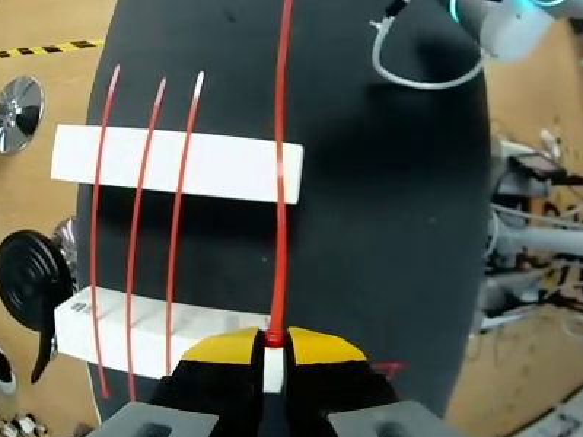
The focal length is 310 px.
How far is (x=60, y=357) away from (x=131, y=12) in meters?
1.478

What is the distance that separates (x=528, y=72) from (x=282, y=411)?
2.362 meters

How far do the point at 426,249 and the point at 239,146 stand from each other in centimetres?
34.7

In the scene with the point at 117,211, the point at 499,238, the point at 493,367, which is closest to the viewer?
the point at 117,211

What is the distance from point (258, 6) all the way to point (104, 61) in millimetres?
255

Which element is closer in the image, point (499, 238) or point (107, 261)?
point (107, 261)

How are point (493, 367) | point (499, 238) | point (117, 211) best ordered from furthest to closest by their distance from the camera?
point (493, 367) → point (499, 238) → point (117, 211)

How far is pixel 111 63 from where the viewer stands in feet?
1.183

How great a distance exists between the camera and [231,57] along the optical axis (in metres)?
0.397

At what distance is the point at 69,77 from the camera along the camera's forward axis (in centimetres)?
100.0

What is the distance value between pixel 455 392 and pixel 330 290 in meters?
1.702

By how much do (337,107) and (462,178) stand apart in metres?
0.257

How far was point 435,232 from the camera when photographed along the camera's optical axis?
1.558 ft

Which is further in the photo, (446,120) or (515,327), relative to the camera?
(515,327)

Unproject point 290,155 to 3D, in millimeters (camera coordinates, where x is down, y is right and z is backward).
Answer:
(-65, -1, -311)

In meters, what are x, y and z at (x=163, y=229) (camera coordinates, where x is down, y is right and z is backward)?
(0.017, -0.172, -0.394)

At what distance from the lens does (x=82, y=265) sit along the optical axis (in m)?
0.375

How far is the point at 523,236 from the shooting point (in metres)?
1.042

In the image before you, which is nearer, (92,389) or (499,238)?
(92,389)

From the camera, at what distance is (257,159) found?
30.5 cm

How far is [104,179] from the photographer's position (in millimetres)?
276

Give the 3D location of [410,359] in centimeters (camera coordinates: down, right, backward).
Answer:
(25.4, 21.3, -48.5)

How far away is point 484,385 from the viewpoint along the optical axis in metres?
1.529
